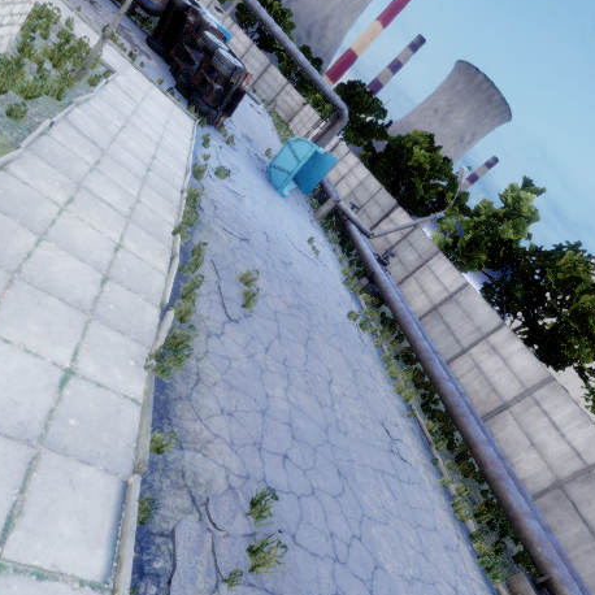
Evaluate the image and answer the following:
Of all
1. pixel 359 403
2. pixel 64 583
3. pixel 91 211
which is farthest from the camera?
pixel 359 403

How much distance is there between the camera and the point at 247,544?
4936 millimetres

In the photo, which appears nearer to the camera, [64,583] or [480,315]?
[64,583]

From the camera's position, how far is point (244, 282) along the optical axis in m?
9.78

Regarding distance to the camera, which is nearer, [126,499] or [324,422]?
[126,499]

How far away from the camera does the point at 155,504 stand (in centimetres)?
436

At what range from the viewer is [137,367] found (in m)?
5.45

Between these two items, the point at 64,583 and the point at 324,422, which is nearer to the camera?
the point at 64,583

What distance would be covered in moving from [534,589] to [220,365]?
28.9ft

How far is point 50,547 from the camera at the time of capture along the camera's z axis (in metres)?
3.33

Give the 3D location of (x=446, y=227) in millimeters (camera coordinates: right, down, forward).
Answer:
(10420, -4935, 29883)

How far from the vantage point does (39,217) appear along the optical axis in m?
5.90

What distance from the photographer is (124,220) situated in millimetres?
7644

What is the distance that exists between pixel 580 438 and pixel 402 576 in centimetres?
922

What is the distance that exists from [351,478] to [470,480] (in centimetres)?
720

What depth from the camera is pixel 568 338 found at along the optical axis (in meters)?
20.1

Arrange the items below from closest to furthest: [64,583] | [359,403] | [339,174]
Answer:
[64,583]
[359,403]
[339,174]

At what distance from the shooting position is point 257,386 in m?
7.40

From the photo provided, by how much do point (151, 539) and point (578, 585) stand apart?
10519mm

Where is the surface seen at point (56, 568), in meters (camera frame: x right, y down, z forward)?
(-1.95, 2.18, 3.28)

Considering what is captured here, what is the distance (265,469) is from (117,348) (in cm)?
274

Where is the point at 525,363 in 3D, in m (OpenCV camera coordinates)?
(8.19, 2.35, 15.50)

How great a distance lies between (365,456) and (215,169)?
10494mm
